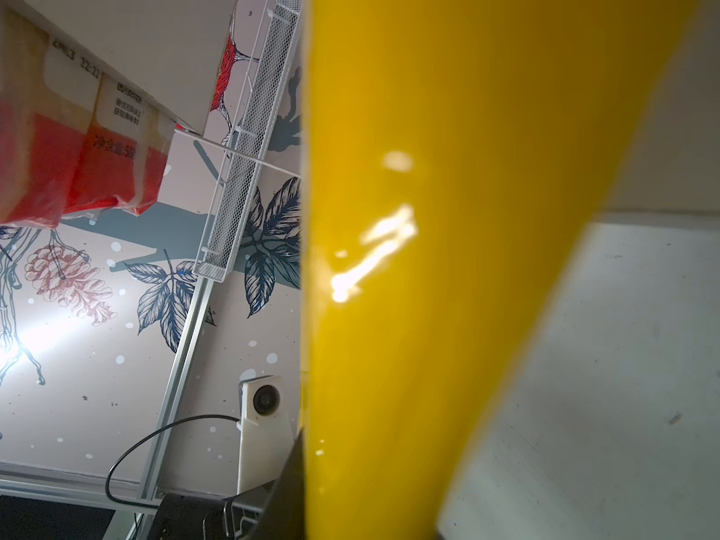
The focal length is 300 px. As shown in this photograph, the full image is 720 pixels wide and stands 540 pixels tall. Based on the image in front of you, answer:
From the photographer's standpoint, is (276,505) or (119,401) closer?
(276,505)

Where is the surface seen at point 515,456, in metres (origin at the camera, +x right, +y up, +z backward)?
(0.134, -0.152, -0.273)

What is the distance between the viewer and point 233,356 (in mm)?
628

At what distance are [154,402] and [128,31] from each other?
2.234 feet

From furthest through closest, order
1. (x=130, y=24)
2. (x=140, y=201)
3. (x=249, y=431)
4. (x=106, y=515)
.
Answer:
(x=106, y=515)
(x=249, y=431)
(x=140, y=201)
(x=130, y=24)

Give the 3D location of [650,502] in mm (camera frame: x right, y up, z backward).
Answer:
(167, -125, -185)

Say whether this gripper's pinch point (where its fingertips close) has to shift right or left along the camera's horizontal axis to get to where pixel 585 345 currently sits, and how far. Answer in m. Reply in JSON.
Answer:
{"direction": "right", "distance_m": 0.179}

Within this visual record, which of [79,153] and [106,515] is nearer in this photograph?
[79,153]

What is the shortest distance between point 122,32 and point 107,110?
0.04 meters

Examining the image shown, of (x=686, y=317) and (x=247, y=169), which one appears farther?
(x=247, y=169)

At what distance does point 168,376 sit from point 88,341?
160 millimetres

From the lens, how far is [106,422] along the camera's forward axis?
0.59 meters

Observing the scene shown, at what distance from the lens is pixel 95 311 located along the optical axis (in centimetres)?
55.8

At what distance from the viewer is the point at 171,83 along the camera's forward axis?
0.17m

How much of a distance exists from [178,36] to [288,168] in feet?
1.43

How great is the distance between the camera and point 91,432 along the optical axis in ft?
1.93

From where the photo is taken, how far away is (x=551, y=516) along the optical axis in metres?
0.23

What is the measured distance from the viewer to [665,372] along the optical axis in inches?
7.67

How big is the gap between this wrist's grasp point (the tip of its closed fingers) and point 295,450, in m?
0.02

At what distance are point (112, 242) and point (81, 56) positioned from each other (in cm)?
56.0

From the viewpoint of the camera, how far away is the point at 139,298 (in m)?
0.57

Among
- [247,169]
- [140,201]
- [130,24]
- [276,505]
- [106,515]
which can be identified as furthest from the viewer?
[106,515]

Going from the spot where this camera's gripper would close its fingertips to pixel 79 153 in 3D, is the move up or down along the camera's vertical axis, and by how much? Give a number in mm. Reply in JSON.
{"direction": "up", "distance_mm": 98}

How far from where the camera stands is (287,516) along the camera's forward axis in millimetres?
61

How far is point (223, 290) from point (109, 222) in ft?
0.77

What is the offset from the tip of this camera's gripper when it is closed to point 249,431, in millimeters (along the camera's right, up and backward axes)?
(-80, -69, -139)

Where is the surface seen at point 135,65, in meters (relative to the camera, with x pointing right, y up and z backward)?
(-0.103, 0.088, -0.132)
